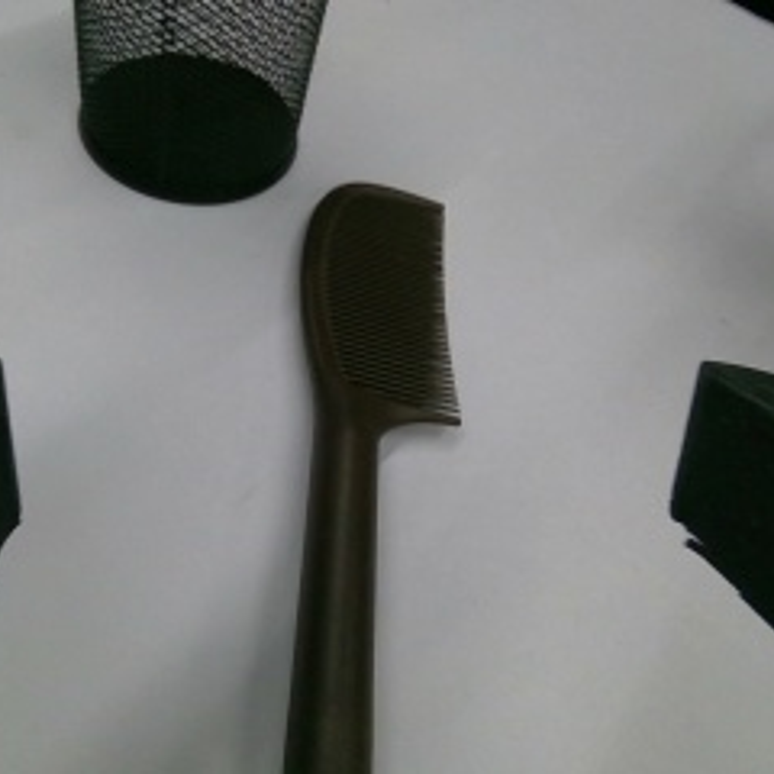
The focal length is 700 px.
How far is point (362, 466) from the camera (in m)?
0.190
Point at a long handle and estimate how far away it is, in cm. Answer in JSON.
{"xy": [337, 624], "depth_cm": 16.0}
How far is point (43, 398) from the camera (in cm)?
19.7
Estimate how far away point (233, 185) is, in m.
0.249
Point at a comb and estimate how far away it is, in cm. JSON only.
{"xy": [372, 240], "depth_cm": 25.2}
